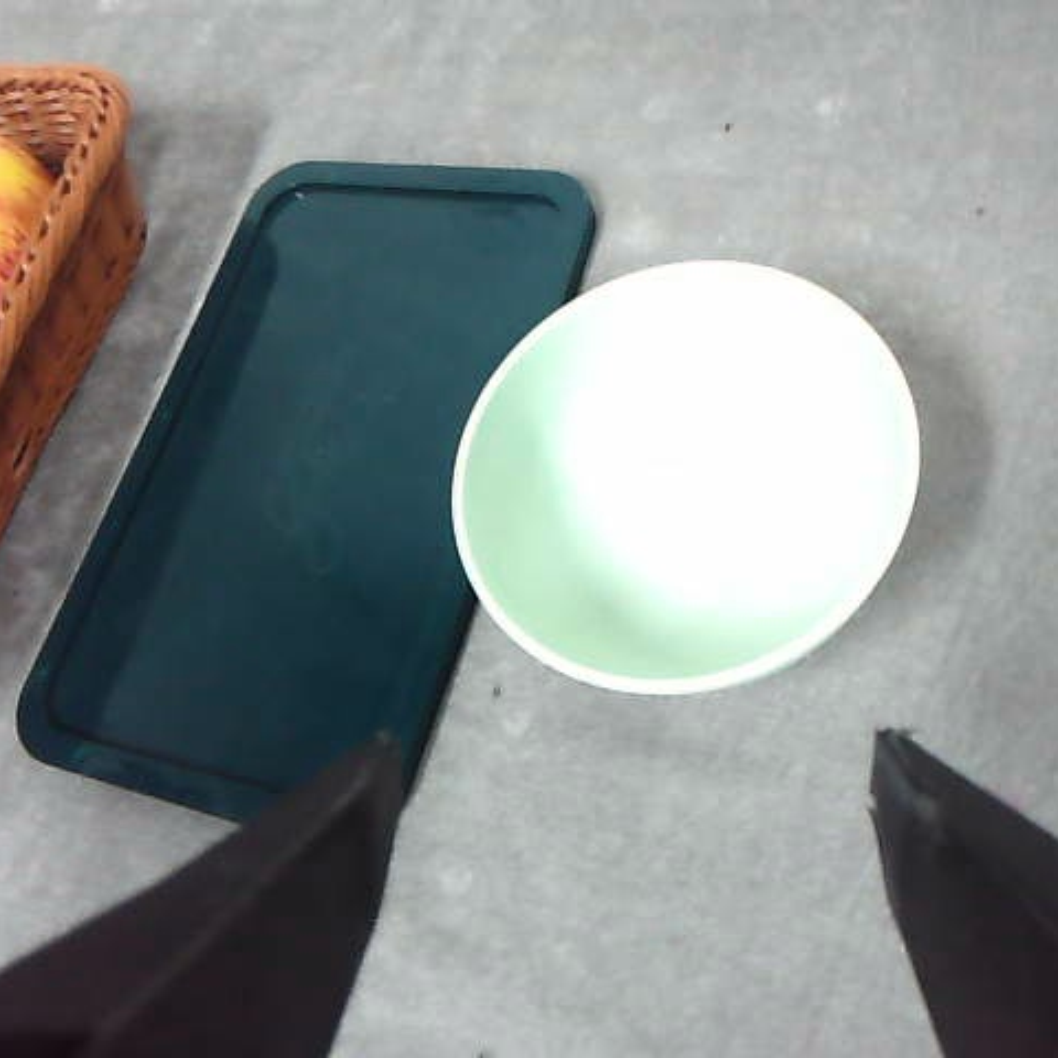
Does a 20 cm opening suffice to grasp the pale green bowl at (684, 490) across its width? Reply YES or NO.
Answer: YES
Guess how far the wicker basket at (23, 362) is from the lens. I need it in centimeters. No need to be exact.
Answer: 39
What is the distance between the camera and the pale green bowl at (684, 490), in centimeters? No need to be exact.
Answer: 34
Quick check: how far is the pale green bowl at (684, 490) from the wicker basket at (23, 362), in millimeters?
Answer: 267
